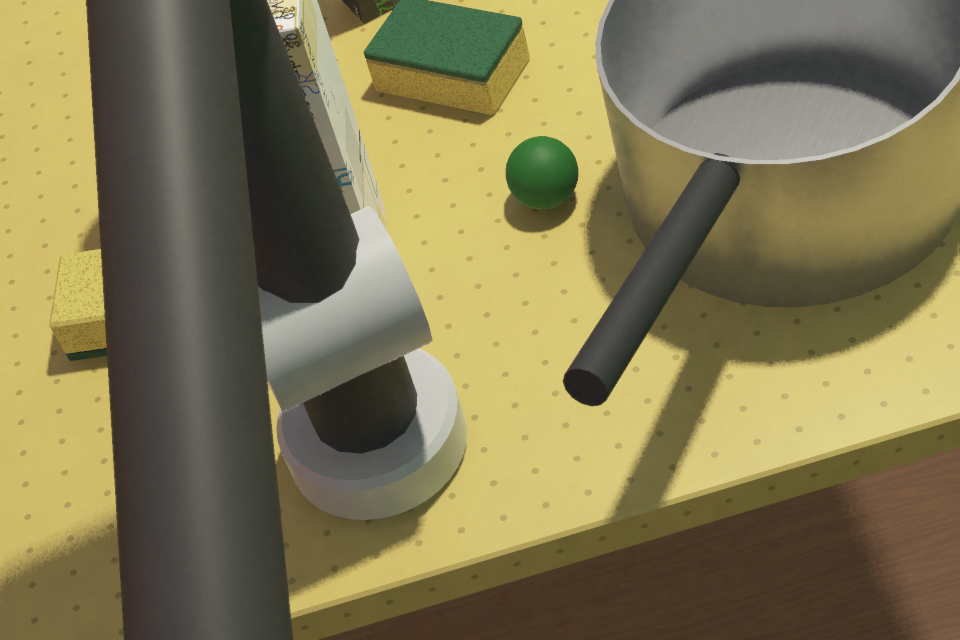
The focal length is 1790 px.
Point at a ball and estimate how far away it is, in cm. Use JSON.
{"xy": [541, 172], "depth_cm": 102.3}
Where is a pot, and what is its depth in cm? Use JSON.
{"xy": [773, 110], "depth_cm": 106.7}
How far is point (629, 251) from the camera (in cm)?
102.2
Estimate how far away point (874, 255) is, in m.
0.949
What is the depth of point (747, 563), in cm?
193.3
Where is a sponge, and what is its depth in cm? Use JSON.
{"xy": [447, 54], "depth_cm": 110.6}
